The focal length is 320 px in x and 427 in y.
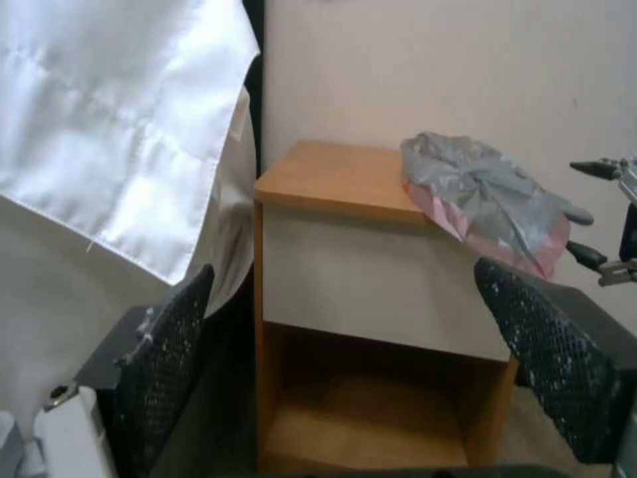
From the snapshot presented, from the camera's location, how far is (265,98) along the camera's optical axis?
73.3 cm

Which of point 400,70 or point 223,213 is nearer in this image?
point 223,213

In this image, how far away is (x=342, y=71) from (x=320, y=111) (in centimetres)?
8.0

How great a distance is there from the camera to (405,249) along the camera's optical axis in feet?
1.451

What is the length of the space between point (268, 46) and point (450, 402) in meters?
0.704

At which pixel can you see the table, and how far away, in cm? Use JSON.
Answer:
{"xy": [332, 180], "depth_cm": 49.0}

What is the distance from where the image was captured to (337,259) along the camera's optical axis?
463mm

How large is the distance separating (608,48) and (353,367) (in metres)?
0.705

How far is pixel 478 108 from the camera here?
2.241 ft

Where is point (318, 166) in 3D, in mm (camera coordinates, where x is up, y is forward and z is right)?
(98, 554, -2)

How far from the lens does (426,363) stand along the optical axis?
783 mm

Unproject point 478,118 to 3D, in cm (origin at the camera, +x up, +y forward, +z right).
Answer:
(20.0, 69.0, 33.9)

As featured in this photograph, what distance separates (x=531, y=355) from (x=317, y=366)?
68.6 cm

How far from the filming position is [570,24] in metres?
0.617

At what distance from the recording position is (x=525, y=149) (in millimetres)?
695

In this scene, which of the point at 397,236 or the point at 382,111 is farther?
the point at 382,111

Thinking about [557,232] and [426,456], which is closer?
[557,232]

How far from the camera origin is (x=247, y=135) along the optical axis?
56.7 cm
